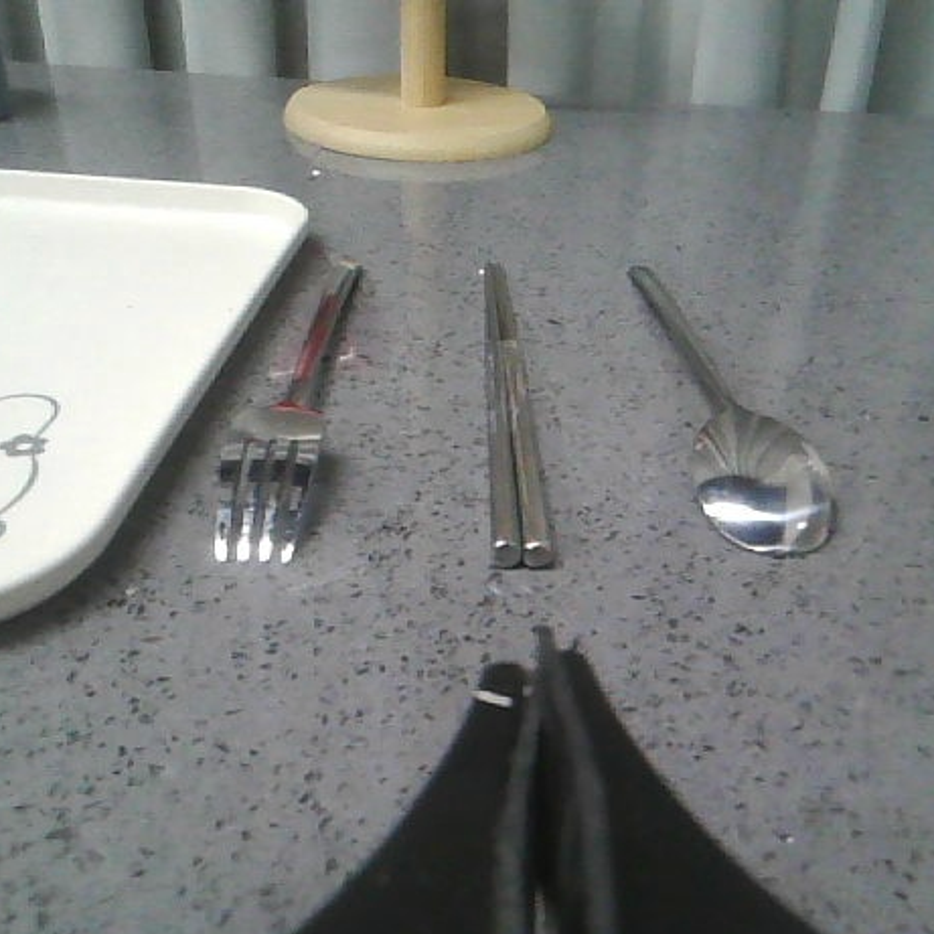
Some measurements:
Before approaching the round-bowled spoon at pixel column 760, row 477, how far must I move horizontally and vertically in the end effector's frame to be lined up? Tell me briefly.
Move the gripper 5.9 centimetres right and 2.6 centimetres down.
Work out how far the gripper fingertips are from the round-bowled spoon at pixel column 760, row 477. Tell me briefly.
It's 16.4 centimetres.
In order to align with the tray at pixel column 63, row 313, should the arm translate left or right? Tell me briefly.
Going by the photo, left.
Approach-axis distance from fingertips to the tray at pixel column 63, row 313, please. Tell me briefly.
The tray at pixel column 63, row 313: 23.1 centimetres.
